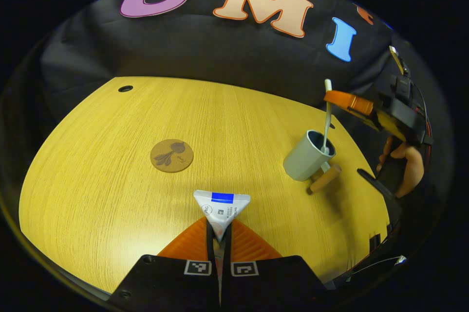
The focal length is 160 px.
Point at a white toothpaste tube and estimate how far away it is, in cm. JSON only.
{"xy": [223, 205], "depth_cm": 13.2}
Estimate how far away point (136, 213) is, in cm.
20.9
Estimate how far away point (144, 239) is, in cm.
18.4
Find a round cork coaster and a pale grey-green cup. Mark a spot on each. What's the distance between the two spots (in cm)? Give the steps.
Round cork coaster: at (171, 152), depth ≈ 30.7 cm
Pale grey-green cup: at (305, 159), depth ≈ 28.3 cm
Gap across the image ≈ 27.3 cm
Depth gap = 30.7 - 28.3 = 2.4 cm
Straight-line distance = sqrt(gap across the image^2 + depth gap^2) = sqrt(27.3^2 + 2.4^2) = 27.4 cm
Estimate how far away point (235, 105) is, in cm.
50.3
